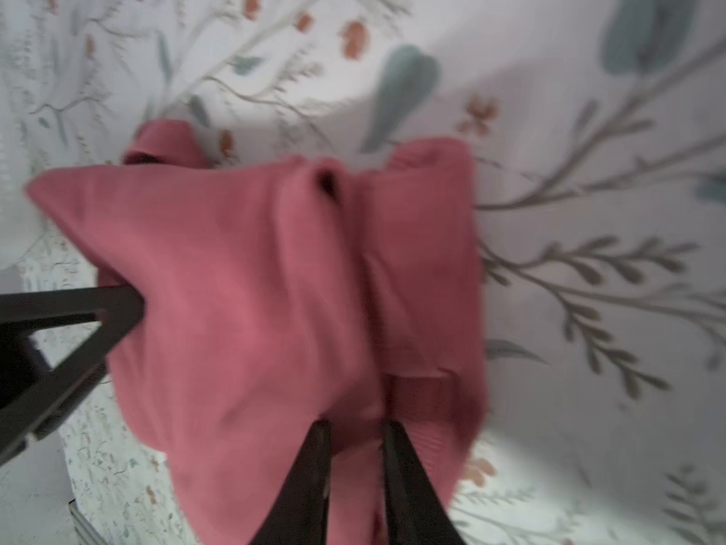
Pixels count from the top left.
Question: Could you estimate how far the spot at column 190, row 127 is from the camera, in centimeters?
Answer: about 15.4 cm

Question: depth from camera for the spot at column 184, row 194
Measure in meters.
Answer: about 0.110 m

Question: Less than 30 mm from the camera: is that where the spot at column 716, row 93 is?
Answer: no

